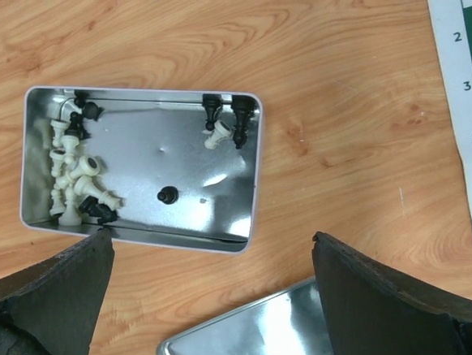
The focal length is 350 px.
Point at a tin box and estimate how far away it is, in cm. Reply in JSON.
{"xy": [234, 203], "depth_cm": 30.0}
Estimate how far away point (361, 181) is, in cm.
27.8
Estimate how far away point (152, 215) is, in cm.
31.6
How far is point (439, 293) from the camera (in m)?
0.09
